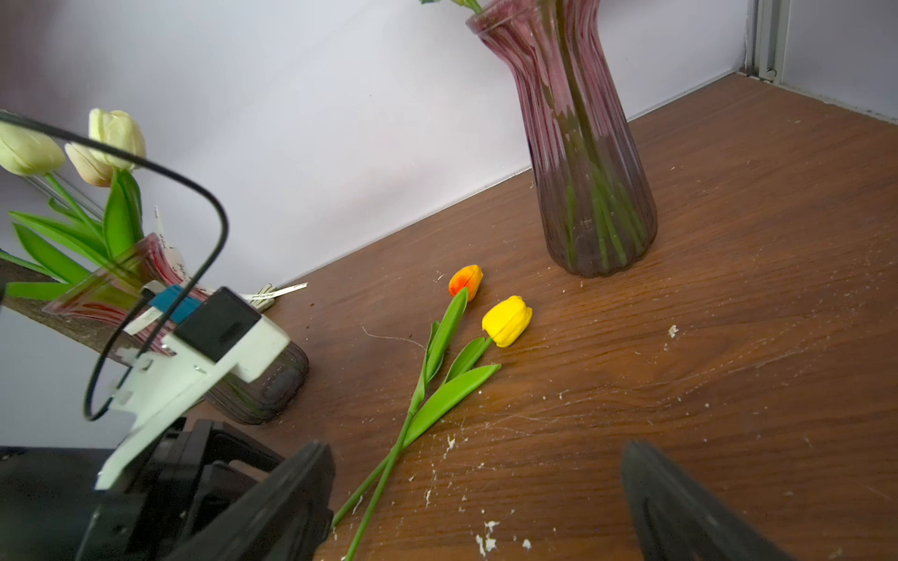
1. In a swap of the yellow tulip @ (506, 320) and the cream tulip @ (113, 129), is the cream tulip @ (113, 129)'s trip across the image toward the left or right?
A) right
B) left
A
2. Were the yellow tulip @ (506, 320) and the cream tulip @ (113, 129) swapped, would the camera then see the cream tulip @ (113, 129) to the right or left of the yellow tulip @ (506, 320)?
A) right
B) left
A
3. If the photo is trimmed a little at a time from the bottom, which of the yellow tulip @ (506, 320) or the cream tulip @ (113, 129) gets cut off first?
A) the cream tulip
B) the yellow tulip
B
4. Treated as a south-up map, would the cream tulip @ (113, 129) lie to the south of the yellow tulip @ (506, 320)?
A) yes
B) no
A
